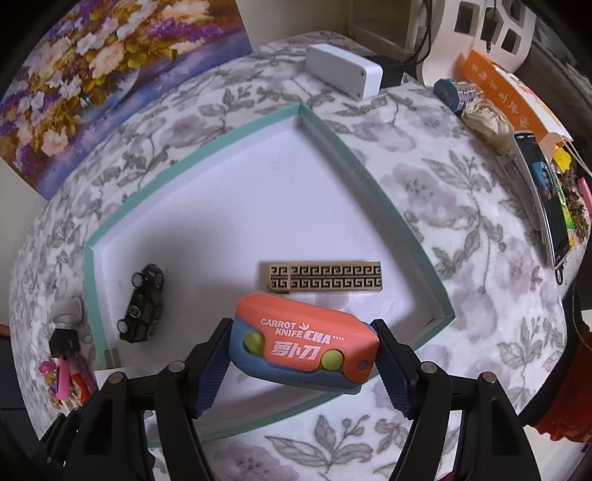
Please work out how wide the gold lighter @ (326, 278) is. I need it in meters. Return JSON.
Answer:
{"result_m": 0.021}
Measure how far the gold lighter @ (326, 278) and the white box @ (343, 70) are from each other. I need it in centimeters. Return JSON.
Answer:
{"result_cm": 24.3}
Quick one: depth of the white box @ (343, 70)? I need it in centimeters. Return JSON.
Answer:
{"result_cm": 19.6}
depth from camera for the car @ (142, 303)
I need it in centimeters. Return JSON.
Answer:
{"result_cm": 14.9}
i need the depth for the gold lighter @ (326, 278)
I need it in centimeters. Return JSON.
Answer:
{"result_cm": 15.3}
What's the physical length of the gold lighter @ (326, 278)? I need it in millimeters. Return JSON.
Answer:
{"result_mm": 81}
